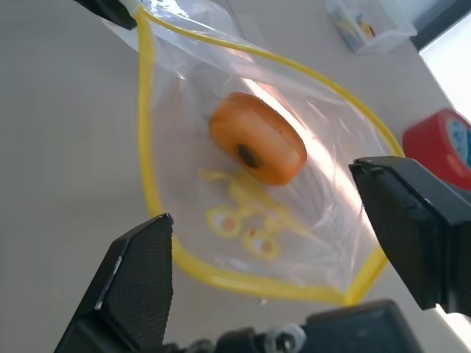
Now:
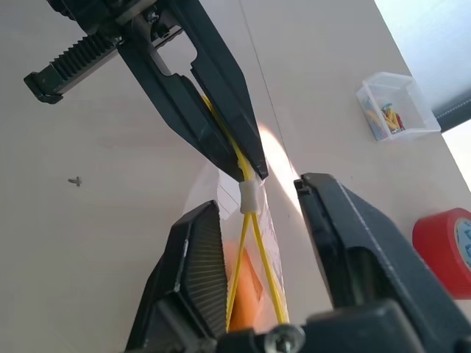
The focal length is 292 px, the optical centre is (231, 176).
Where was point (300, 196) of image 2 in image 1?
on the gripper
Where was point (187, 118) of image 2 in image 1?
moved
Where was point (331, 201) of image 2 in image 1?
on the gripper
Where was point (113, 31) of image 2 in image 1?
out of view
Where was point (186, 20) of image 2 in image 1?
out of view
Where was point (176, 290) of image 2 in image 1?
on the gripper
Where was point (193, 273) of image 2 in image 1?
on the gripper
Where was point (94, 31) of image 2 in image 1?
out of view
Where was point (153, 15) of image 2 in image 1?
out of view
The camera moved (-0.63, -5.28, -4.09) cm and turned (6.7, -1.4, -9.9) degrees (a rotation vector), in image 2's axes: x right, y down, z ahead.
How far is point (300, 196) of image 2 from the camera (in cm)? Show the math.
Match in image 1: it moves with the camera, so can't triangulate
Depth by eye ≈ 7.8 cm
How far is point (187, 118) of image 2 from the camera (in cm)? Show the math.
Match in image 1: it moved, so can't triangulate
Depth by eye ≈ 11.0 cm
